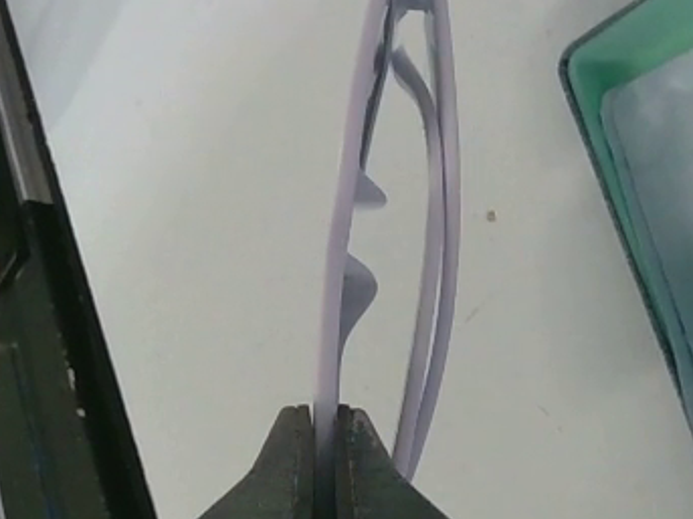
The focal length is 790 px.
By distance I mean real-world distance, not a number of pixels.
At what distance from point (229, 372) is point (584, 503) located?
19.2 cm

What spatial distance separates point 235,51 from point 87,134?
0.505ft

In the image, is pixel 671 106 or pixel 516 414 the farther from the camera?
pixel 516 414

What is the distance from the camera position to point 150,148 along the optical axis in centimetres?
46.1

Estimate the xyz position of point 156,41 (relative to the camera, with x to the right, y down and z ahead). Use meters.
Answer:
(-0.111, -0.126, 0.472)

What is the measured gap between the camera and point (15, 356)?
0.544 meters

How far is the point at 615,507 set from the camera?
24.1 cm

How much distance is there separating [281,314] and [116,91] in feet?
0.719

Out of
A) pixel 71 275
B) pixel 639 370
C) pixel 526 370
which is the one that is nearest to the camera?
pixel 639 370

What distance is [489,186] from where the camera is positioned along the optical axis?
29.4 cm

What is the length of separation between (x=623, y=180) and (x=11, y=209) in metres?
0.450

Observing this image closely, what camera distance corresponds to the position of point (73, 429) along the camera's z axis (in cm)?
47.7

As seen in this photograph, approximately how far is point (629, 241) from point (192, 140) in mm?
259

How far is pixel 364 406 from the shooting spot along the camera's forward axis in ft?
1.047

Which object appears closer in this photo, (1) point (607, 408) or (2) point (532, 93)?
(1) point (607, 408)

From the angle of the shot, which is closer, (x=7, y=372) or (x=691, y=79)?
(x=691, y=79)

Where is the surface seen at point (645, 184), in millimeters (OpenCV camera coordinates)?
(93, -23, 250)

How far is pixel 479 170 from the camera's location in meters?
0.298

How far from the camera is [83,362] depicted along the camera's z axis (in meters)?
0.491

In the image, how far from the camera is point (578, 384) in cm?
25.7

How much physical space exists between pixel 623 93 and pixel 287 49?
17.8cm

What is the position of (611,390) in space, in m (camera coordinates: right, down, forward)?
(0.084, 0.042, 0.249)

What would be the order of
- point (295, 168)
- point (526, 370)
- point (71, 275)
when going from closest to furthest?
point (526, 370) → point (295, 168) → point (71, 275)
